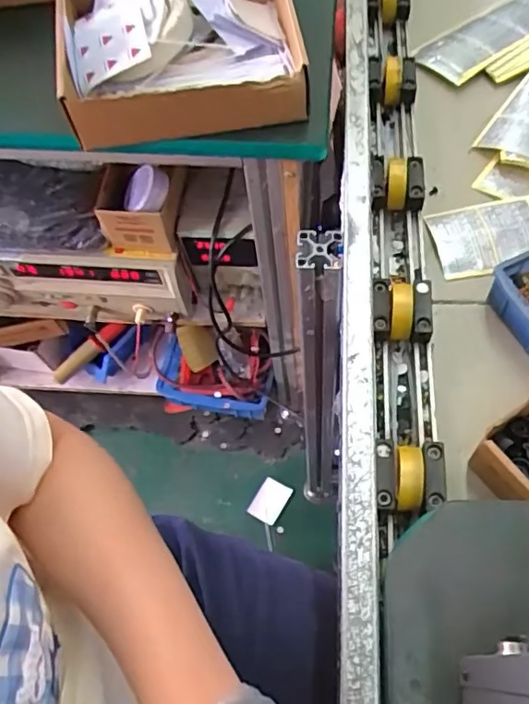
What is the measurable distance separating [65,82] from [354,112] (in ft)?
0.815

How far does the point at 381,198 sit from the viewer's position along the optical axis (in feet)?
1.790

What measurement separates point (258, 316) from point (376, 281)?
416 millimetres

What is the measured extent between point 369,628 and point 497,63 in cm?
63.8

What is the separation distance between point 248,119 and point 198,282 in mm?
361

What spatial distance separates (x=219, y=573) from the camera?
1.635 ft

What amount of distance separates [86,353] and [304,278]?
75.5cm

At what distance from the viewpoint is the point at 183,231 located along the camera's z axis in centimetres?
76.0

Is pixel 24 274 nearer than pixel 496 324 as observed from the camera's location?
No

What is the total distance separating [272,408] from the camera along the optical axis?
121.6cm

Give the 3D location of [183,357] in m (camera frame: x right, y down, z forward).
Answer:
(-0.148, 0.011, 1.089)

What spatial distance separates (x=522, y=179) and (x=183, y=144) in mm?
348

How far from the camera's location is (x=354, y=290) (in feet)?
1.486

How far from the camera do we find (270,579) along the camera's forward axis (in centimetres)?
49.7

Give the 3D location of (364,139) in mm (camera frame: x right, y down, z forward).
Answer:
(92, -194, 531)

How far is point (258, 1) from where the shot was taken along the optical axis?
59.7 centimetres

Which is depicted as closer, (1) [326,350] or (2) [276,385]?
(1) [326,350]

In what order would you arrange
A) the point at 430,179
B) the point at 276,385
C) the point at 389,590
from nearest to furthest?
the point at 389,590 < the point at 430,179 < the point at 276,385

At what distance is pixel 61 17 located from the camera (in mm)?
515

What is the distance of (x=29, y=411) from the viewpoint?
1.166 feet

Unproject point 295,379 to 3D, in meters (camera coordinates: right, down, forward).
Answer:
(0.058, 0.051, 1.048)

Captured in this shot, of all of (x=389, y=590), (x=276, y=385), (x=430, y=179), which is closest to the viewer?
(x=389, y=590)

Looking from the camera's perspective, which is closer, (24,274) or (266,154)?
(266,154)
